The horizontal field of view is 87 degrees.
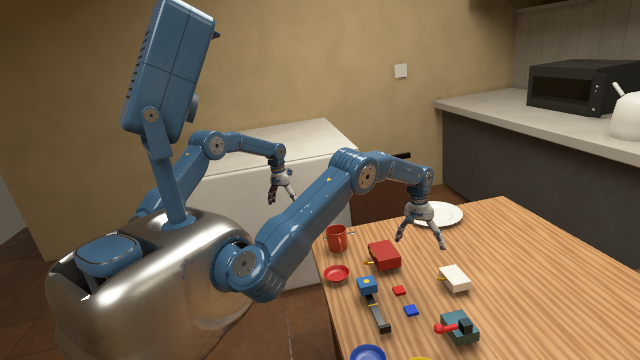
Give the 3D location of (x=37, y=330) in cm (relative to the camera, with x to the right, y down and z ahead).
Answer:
(-197.0, 104.9, 237.5)

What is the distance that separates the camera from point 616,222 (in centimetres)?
180.1

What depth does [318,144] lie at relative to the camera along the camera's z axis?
234.4cm

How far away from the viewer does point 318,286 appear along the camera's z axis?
241.8 centimetres

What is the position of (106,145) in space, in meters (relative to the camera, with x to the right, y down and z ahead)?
(-1.893, -0.306, 3.021)

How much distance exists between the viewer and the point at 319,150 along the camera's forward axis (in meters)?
2.205

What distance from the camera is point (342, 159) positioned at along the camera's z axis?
0.797 meters

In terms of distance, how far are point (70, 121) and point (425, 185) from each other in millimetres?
3129

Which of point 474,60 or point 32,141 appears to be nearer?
point 32,141

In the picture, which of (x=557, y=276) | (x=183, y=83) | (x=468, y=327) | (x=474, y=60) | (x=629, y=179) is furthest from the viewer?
(x=474, y=60)

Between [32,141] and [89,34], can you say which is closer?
[89,34]

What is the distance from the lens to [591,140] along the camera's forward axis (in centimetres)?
178.9

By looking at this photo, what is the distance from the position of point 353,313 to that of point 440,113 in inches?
110.97

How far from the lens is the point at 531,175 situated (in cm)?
234.5

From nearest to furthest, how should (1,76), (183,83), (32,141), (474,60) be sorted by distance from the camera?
(183,83), (1,76), (32,141), (474,60)

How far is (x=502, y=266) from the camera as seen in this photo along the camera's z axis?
1.248 m

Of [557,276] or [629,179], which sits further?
[629,179]

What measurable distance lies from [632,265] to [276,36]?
287.2cm

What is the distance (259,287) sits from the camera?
0.675m

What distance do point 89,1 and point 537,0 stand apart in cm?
391.9

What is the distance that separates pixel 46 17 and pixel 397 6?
2852mm

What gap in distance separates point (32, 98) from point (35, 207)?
991 mm

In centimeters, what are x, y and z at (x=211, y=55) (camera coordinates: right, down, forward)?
(-93.0, -106.7, 292.1)
